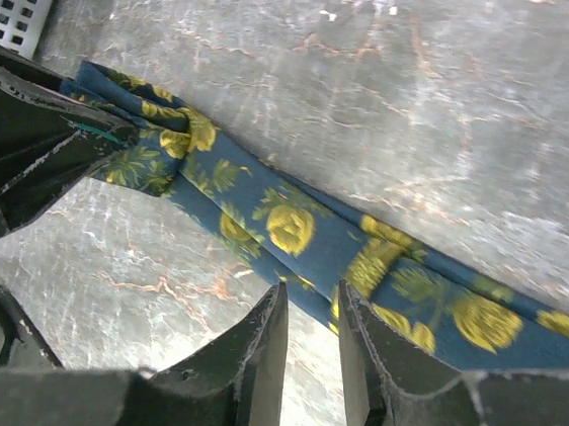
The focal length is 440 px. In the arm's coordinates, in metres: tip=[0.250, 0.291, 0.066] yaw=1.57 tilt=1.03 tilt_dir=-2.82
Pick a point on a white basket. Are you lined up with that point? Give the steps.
White basket: at (7, 20)
Spot straight below the gripper: (373, 287)
Offset right in the image ~ -0.253 m
Offset up in the image ~ 0.183 m
Image right, in the arm's axes = (cos(yaw), sin(yaw)) = (cos(1.57), sin(1.57)) = (0.001, 1.000)
Image up, in the arm's axes = (-sin(yaw), cos(yaw)) = (-1.000, 0.001)
Move = offset right * image right + offset up * image up = -0.253 * (0.001, 1.000) + 0.183 * (-1.000, 0.001) = (-0.183, -0.253) m
Goal = tip + move = (0.250, 0.291) + (-0.183, -0.253) = (0.067, 0.038) m
Length of the move = sqrt((-0.183)**2 + (-0.253)**2) = 0.312 m
Lined up (within 0.02 m)? 0.312 >= 0.02, so no
